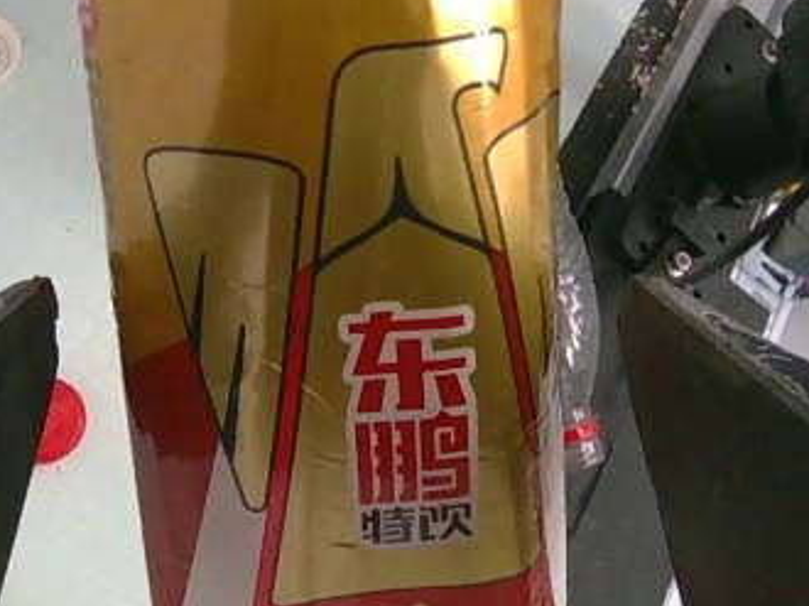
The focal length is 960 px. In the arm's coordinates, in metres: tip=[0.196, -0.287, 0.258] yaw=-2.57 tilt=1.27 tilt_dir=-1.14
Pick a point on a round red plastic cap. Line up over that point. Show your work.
Round red plastic cap: pixel (64, 428)
Going straight down, the gripper lands at: (337, 297)
Gap right in the picture ≈ -0.005 m
Gap up in the picture ≈ 0.003 m
Picture right, in the arm's axes = (cos(yaw), sin(yaw)) = (cos(-2.57), sin(-2.57)) = (-0.841, -0.541)
Picture up, in the arm's axes = (-sin(yaw), cos(yaw)) = (0.541, -0.841)
Move = gap right * picture right + gap up * picture up = -0.005 * (-0.841, -0.541) + 0.003 * (0.541, -0.841) = (0.006, 0.000) m
Target = tip + move = (0.196, -0.287) + (0.006, 0.000) = (0.202, -0.287) m
Distance to move = sqrt(0.006^2 + 0.000^2) = 0.006 m
Lined up before the move (within 0.02 m)? 0.006 < 0.02, so yes
